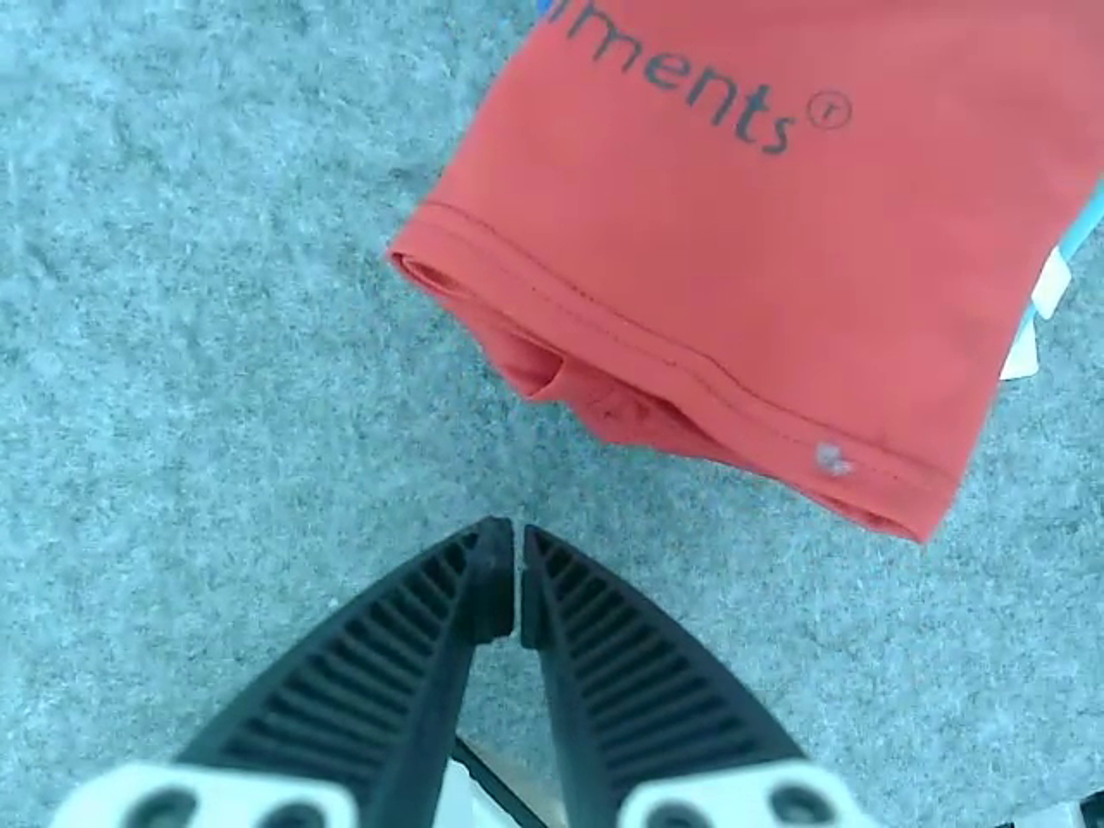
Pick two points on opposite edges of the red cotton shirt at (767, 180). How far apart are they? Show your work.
Actual size: about 14.3 cm
Endpoints: (508, 62), (1028, 300)
Size in the image = sqrt((1028 - 508)^2 + (300 - 62)^2) = 572 px
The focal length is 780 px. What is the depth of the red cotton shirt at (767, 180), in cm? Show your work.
Distance = focal length * actual size / size in the image = 780 * 14.3 / 572 = 19.5 cm
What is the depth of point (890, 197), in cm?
20.0
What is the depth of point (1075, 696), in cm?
29.1
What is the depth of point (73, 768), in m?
0.237
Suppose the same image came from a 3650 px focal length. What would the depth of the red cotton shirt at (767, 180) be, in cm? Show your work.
Distance = focal length * actual size / size in the image = 3650 * 14.3 / 572 = 91.2 cm
